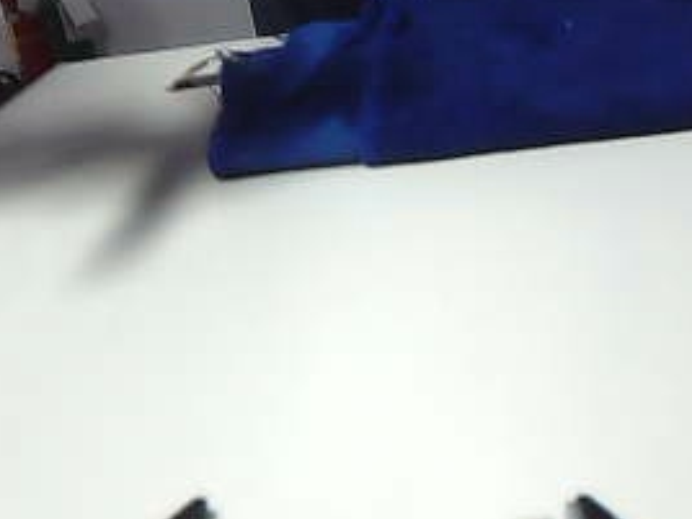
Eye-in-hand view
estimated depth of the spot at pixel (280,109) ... 419 millimeters.
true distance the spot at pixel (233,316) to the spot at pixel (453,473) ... 90 millimeters.
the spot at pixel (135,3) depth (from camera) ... 2848 millimeters.
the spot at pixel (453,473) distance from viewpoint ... 218 millimeters.
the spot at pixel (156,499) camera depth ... 225 millimeters.
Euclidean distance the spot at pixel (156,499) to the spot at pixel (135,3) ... 2748 millimeters.
